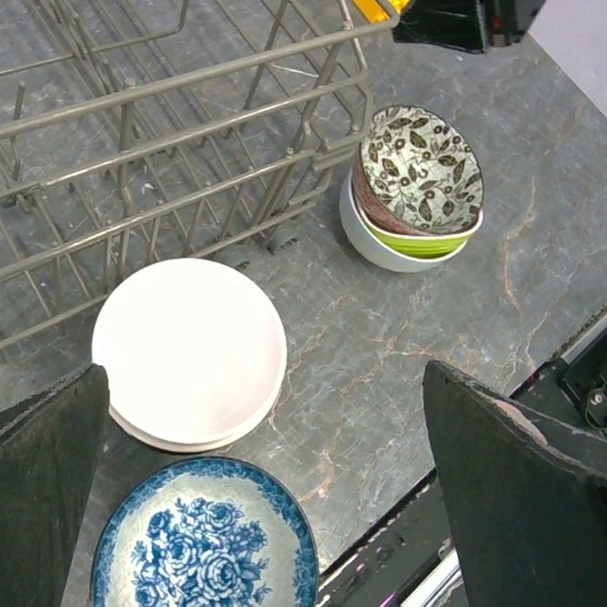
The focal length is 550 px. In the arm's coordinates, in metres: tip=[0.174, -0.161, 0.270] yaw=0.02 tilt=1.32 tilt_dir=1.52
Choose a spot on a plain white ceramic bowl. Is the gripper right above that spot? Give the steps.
Plain white ceramic bowl: pixel (189, 348)
Going straight down, the gripper lands at: (186, 464)
Gap right in the image ≈ -0.003 m
Gap up in the image ≈ 0.064 m
Image right, in the arm's axes = (cos(yaw), sin(yaw)) = (cos(0.02), sin(0.02)) = (1.000, 0.020)
Image up, in the arm's axes = (-sin(yaw), cos(yaw)) = (-0.020, 1.000)
Move = gap right * image right + gap up * image up = -0.003 * (1.000, 0.020) + 0.064 * (-0.020, 1.000) = (-0.004, 0.064) m
Target = tip + move = (0.174, -0.161) + (-0.004, 0.064) = (0.170, -0.097) m
Length of the move = sqrt((-0.004)^2 + 0.064^2) = 0.064 m
Lined up (within 0.02 m)? 0.064 >= 0.02, so no
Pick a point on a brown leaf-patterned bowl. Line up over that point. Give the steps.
Brown leaf-patterned bowl: pixel (416, 171)
Going straight down, the gripper lands at: (186, 464)
Gap right in the image ≈ 0.196 m
Gap up in the image ≈ 0.264 m
Image right, in the arm's axes = (cos(yaw), sin(yaw)) = (cos(0.02), sin(0.02)) = (1.000, 0.020)
Image up, in the arm's axes = (-sin(yaw), cos(yaw)) = (-0.020, 1.000)
Move = gap right * image right + gap up * image up = 0.196 * (1.000, 0.020) + 0.264 * (-0.020, 1.000) = (0.191, 0.268) m
Target = tip + move = (0.174, -0.161) + (0.191, 0.268) = (0.365, 0.107) m
Length of the move = sqrt(0.191^2 + 0.268^2) = 0.329 m
Lined up before moving (within 0.02 m)? 0.329 >= 0.02, so no
